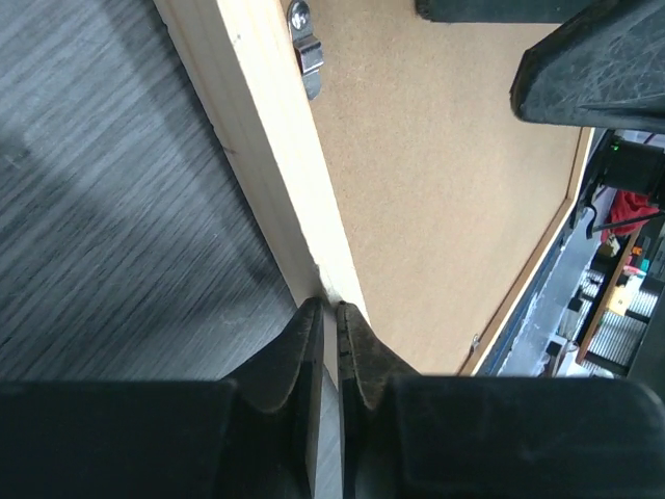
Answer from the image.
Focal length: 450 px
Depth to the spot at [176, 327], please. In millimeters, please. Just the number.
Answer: 122
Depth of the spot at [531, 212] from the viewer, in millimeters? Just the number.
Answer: 367
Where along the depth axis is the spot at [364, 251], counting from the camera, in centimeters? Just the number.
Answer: 17.9
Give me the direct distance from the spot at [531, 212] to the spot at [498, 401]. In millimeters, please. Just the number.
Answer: 370
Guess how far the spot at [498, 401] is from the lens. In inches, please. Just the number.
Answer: 1.3
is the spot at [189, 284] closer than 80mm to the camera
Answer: No.
